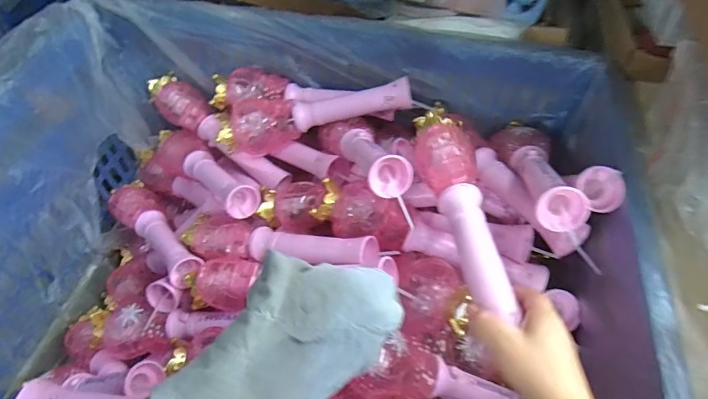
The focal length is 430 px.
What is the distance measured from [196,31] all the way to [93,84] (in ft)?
0.62

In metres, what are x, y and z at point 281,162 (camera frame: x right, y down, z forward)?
(-0.123, -0.062, 0.733)

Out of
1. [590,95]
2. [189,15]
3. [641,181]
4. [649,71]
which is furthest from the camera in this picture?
[189,15]

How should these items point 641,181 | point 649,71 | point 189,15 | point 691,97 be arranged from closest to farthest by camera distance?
point 691,97
point 641,181
point 649,71
point 189,15

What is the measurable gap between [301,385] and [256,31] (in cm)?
55.8

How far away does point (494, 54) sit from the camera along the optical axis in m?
0.62

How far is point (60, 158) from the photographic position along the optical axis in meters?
0.66

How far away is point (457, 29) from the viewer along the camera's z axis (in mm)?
643

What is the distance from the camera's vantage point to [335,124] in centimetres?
68.8

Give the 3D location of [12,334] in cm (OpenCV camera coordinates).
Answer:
(-50.3, 19.8, 64.0)

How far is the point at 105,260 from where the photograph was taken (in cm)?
77.9

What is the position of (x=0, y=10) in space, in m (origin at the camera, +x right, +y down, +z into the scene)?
(-1.020, -0.545, 1.250)

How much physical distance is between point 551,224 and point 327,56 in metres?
0.42

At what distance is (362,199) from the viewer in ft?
1.86

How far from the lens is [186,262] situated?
0.63 metres

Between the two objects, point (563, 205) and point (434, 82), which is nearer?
point (563, 205)

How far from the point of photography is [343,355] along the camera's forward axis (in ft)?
1.18

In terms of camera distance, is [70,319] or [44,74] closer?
[44,74]

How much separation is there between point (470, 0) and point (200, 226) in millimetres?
543

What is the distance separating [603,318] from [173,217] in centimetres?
72.4

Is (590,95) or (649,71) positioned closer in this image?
(649,71)

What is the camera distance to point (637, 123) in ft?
1.67

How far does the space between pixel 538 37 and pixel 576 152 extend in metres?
0.18
